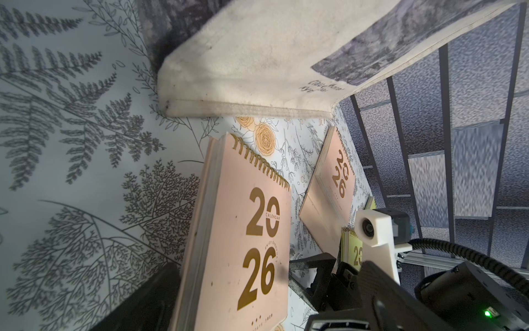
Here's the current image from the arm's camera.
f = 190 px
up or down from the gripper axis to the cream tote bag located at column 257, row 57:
up
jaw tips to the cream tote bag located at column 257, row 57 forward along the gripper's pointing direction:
0.083 meters
